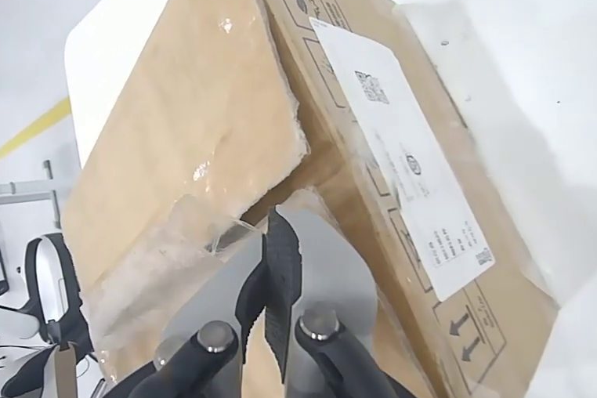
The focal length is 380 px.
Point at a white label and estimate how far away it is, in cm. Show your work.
Position in the image: (405, 153)
Opposite edges: (351, 32), (468, 283)
Size in the image = √((468 − 351)² + (283 − 32)²) = 277 px
Real size ≈ 13.0 cm
Distance = focal length × real size / size in the image = 380 × 13.0 / 277 = 17.8 cm
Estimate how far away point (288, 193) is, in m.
0.136
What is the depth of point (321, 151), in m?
0.139
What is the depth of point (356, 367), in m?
0.073
